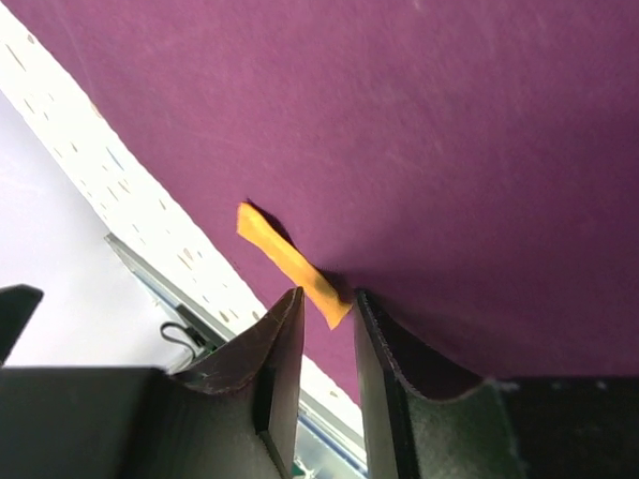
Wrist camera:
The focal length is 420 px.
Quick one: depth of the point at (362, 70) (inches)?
3.2
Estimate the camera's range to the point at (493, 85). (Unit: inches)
2.5
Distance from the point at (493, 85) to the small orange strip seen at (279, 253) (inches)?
4.2
